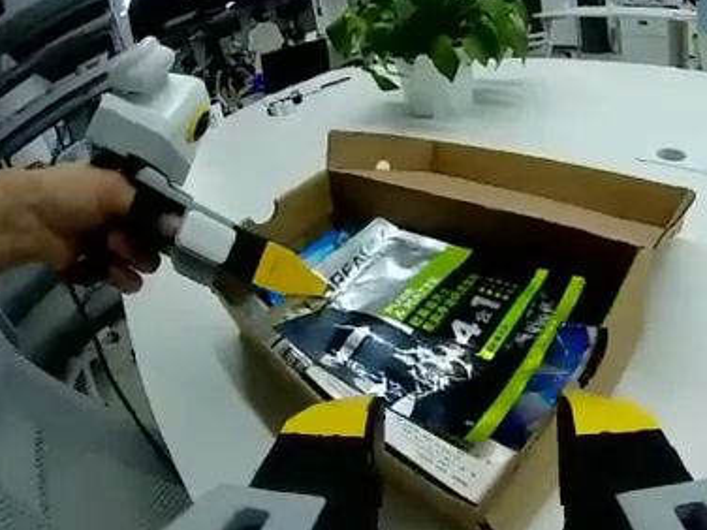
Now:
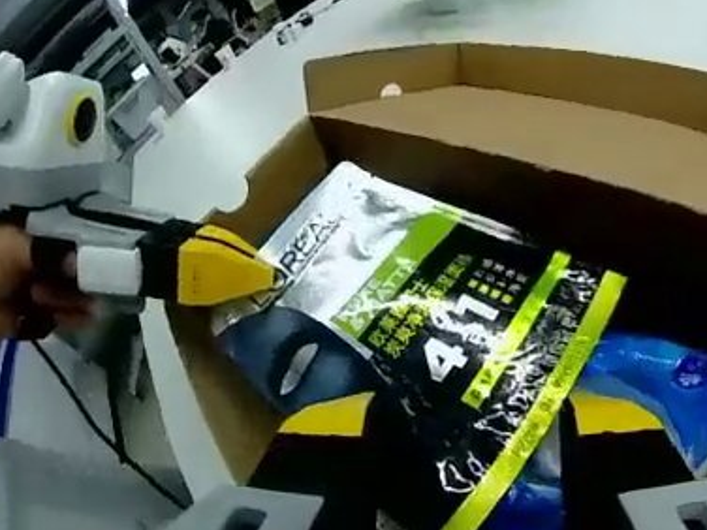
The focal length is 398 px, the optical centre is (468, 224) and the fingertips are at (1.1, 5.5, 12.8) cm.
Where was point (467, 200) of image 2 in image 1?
[461, 238]
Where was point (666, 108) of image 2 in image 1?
[578, 196]
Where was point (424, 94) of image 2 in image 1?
[406, 173]
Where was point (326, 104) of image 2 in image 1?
[339, 164]
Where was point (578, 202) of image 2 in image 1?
[532, 235]
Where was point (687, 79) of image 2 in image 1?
[595, 176]
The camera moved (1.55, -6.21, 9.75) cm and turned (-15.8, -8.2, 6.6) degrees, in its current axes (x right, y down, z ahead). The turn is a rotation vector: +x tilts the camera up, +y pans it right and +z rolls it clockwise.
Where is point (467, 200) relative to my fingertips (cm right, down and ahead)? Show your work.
Same point in image 1: (461, 238)
Lens distortion: small
Corrected for the turn = (461, 238) rotated by (15.8, 8.2, -6.6) degrees = (514, 123)
Parallax in y = 123 - 200 = -77 px
Pixels from centre = 123 - 224 = -101 px
Depth = (focal length * move down - pixels from centre * move ahead) / parallax = (398 * (-6.21) - (-101) * 9.75) / (-77) = (-2471.58 - (-984.75)) / (-77) = -1486.83 / (-77) = 19.3 cm
Right of the camera = (x - centre x) * depth / focal length = (467 - 468) * 19.3 / 398 = 0.0 cm
Down from the camera = (y - centre y) * depth / focal length = (200 - 224) * 19.3 / 398 = -1.2 cm
Offset = (right, down, depth) - fingertips = (0.0, -1.2, 19.3) - (1.1, 5.5, 12.8) = (-1.1, -6.7, 6.5) cm
Would closing now pinch that exact spot? no
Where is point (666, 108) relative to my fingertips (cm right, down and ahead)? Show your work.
Same point in image 1: (578, 196)
Lens distortion: too large to triangulate
Depth by eye ≈ 23.1 cm
Right of the camera ≈ 13.1 cm
Down from the camera ≈ -7.7 cm
Offset = (right, down, depth) - fingertips = (13.1, -7.7, 23.1) - (1.1, 5.5, 12.8) = (12.0, -13.2, 10.3) cm
Would closing now pinch that exact spot? no
